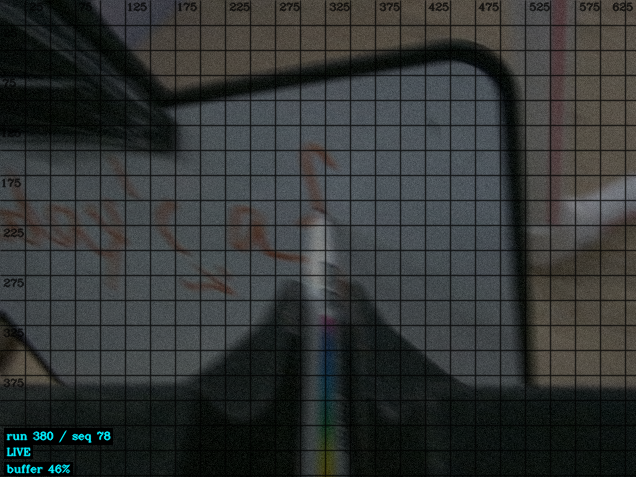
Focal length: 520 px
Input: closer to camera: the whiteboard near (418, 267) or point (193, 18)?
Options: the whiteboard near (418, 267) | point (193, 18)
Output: the whiteboard near (418, 267)
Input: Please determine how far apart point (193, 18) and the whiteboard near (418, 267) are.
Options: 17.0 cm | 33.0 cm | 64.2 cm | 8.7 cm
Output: 64.2 cm
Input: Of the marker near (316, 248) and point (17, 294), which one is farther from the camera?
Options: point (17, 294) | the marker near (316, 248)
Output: point (17, 294)
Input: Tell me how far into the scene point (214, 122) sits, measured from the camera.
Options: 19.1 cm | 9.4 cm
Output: 19.1 cm
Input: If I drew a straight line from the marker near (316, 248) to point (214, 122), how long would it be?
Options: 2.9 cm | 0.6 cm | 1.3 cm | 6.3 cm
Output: 6.3 cm
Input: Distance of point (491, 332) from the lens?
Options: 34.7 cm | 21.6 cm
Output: 21.6 cm
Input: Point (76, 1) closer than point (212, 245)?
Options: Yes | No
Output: Yes
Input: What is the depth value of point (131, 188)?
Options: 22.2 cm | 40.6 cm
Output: 22.2 cm
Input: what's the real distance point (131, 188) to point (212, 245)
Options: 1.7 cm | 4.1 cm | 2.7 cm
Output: 4.1 cm
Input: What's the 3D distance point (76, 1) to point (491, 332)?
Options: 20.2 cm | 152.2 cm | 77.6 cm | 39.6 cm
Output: 20.2 cm
